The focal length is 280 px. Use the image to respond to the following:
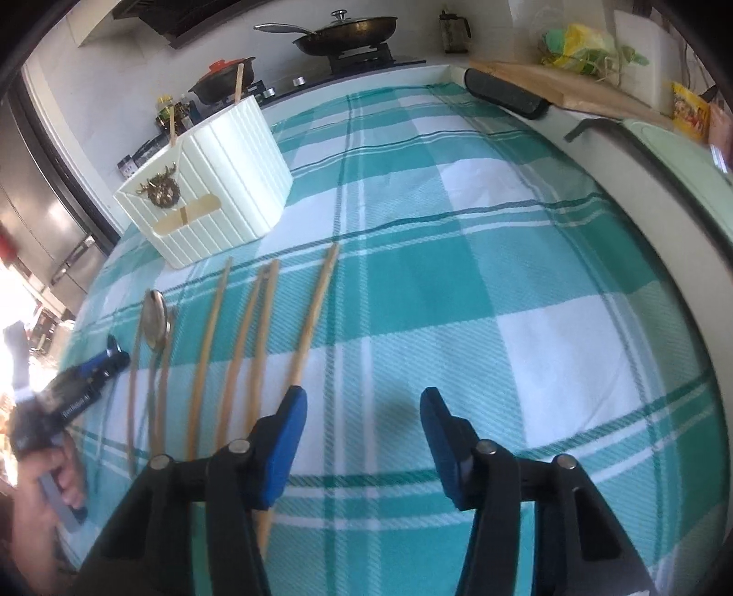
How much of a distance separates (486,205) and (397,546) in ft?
0.771

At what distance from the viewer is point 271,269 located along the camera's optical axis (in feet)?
0.712

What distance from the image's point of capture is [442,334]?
0.150 meters

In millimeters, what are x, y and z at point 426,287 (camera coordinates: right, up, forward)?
(40, 18, 171)

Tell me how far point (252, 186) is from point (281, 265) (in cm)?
8.2

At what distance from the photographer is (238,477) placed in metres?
0.063

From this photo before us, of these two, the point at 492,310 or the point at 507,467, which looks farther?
the point at 492,310

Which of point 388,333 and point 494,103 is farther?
point 494,103

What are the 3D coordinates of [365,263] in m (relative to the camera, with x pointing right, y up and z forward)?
(0.002, 0.038, 0.196)

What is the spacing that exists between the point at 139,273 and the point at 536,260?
0.472 m

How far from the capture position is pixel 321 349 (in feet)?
0.547

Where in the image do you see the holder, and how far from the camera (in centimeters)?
[206, 202], 21.1 centimeters

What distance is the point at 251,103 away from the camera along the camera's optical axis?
0.210 m

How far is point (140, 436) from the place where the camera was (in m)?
0.163

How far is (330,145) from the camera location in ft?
1.141

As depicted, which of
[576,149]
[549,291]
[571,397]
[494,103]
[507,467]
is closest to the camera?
[507,467]

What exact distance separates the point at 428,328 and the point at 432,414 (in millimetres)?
65

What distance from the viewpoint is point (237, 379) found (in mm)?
170
